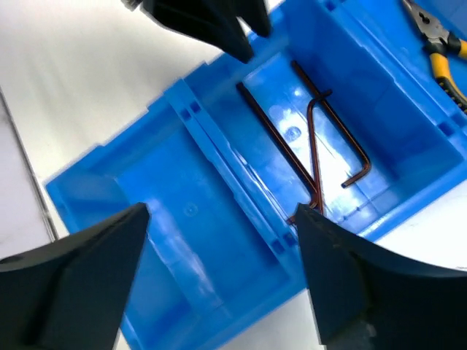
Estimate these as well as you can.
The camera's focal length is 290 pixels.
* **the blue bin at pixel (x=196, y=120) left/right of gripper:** left
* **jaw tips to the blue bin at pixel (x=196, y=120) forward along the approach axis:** 11.2 centimeters
